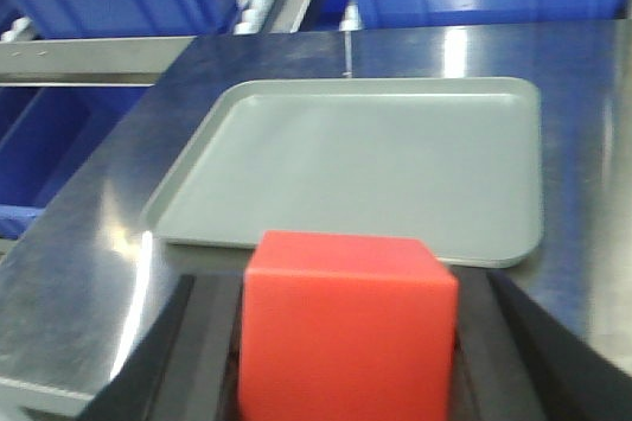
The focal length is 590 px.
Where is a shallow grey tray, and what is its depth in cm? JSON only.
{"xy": [351, 161], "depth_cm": 56.0}
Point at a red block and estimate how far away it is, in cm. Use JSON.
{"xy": [345, 329], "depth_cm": 9.4}
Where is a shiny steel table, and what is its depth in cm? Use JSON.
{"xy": [91, 246], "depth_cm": 55.0}
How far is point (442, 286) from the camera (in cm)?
9.8
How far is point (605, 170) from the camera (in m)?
0.485
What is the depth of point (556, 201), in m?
0.469
